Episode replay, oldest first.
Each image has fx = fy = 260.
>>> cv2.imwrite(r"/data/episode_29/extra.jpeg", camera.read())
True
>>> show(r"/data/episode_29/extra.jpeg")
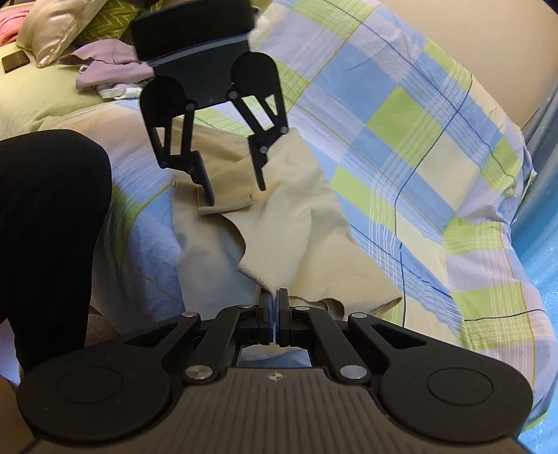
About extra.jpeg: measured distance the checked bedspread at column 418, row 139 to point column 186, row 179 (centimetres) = 58.6
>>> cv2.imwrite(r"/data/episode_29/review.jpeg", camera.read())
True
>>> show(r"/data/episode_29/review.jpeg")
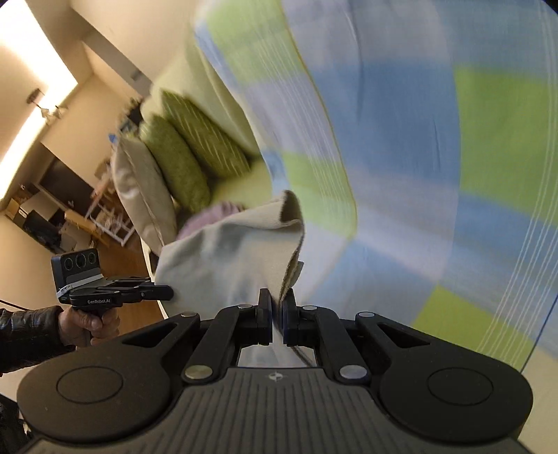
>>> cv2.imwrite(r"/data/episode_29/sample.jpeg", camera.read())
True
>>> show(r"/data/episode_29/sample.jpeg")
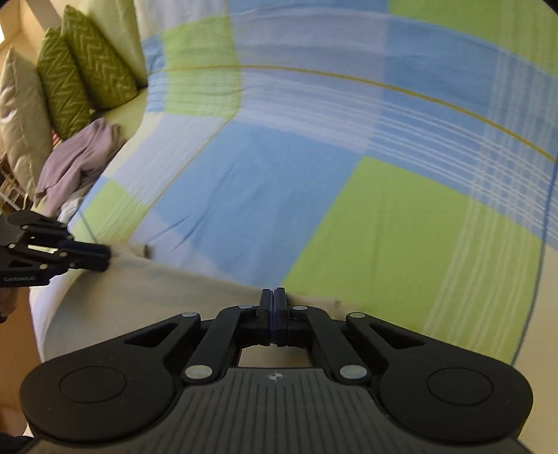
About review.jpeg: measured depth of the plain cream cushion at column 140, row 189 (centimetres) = 71.1
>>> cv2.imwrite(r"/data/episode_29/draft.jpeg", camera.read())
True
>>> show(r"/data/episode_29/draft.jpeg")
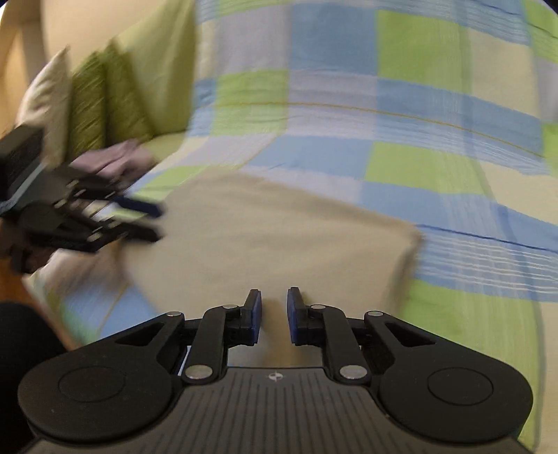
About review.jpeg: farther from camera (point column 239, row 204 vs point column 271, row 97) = point column 239, row 204
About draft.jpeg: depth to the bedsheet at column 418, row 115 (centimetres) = 38.6
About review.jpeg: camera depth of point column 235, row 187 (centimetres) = 83.0
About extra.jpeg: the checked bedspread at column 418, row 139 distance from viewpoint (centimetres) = 57.5
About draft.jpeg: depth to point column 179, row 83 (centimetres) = 60.6
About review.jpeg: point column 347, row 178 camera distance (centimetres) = 38.8
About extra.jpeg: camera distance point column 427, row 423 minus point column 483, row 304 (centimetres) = -35.0
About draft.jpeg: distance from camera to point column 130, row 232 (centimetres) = 23.2
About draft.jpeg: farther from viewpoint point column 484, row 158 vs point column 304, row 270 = point column 484, row 158
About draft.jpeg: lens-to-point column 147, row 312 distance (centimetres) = 18.8
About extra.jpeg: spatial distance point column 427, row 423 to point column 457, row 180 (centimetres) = 73.4
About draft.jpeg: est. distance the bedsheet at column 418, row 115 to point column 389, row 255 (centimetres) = 36.5
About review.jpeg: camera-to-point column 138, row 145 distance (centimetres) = 67.1
